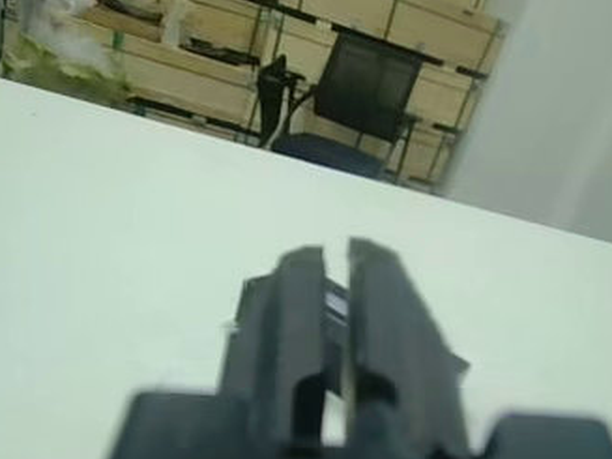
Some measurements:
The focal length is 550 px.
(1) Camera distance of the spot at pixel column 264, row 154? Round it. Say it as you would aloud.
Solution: Sixty-six centimetres.
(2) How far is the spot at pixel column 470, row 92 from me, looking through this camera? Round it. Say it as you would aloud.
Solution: Two hundred ninety-two centimetres.
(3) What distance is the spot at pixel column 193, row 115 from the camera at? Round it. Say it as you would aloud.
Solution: Two hundred seventy-six centimetres.
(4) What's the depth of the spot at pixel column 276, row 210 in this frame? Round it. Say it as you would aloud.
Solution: Forty-nine centimetres.
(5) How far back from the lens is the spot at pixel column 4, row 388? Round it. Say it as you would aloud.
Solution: Twenty-one centimetres.
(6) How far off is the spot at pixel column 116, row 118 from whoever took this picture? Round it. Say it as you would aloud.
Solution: Sixty-two centimetres.
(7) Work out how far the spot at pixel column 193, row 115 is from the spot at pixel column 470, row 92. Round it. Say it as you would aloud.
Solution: One hundred forty centimetres.
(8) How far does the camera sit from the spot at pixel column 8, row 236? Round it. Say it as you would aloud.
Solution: Thirty-two centimetres.
